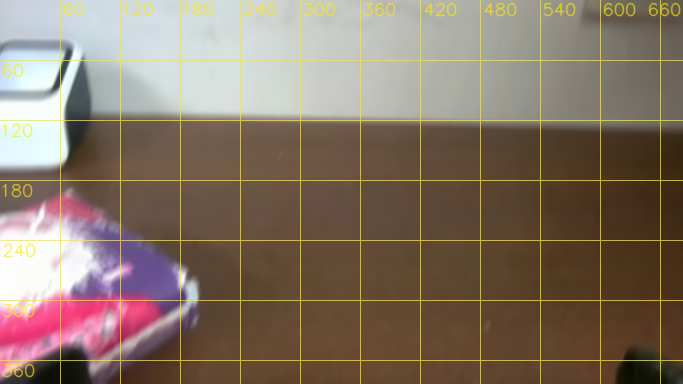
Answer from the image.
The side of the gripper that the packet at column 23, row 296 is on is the left.
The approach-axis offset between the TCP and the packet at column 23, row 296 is 138 millimeters.
